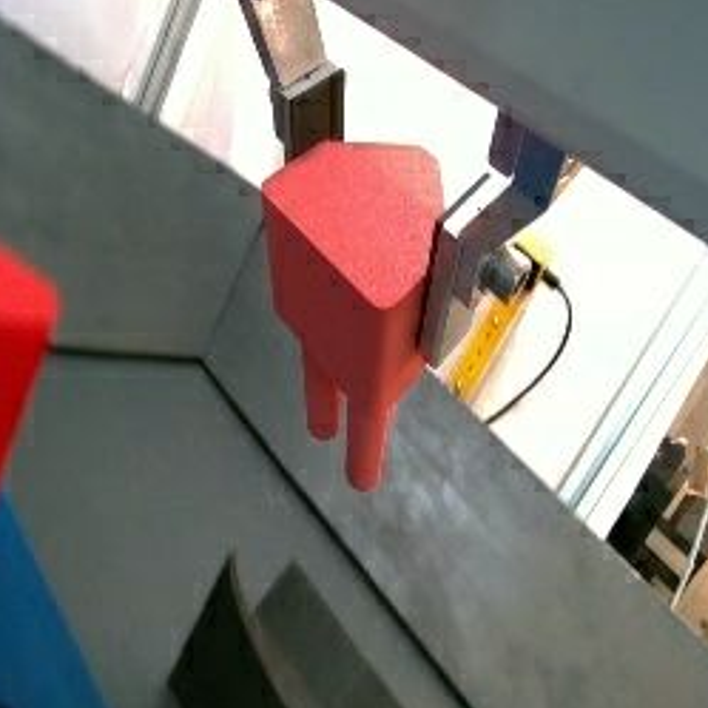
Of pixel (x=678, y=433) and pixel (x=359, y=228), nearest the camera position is pixel (x=359, y=228).
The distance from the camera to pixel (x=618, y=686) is 41.6 cm.
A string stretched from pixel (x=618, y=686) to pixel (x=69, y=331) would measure 56.5 cm.
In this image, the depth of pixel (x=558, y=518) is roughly 48.9 cm.
